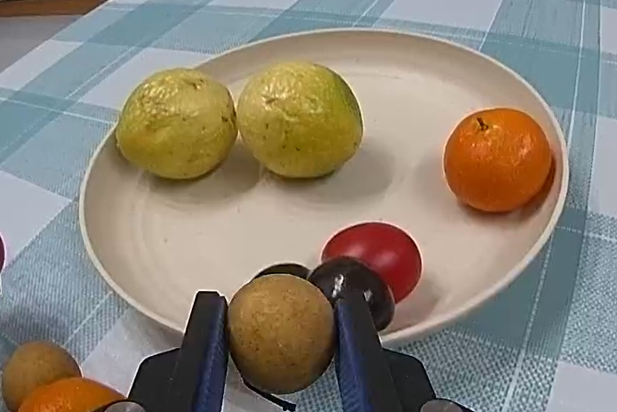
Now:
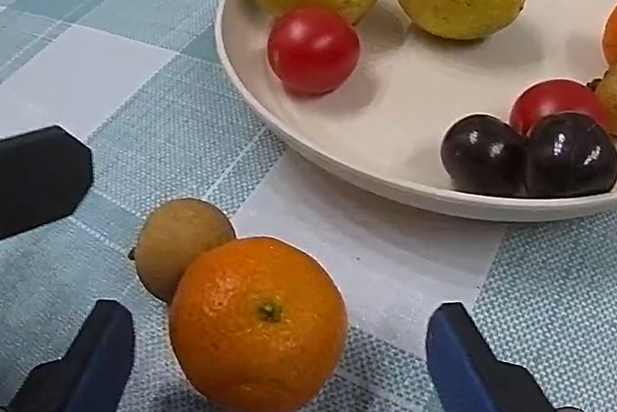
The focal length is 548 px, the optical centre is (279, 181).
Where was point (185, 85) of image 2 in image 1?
[72, 233]
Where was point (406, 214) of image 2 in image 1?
hidden
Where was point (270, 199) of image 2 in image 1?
[122, 338]
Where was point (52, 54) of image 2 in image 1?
out of view
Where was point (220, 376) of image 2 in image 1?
out of view
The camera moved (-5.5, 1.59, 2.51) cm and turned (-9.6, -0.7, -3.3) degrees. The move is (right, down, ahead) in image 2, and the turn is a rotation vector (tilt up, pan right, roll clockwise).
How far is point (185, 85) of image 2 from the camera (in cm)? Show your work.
Match in image 1: (72, 233)
Lens distortion: too large to triangulate
Depth by eye ≈ 21.5 cm
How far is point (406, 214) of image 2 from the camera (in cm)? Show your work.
Match in image 1: hidden, so can't triangulate
Depth by eye ≈ 16.1 cm
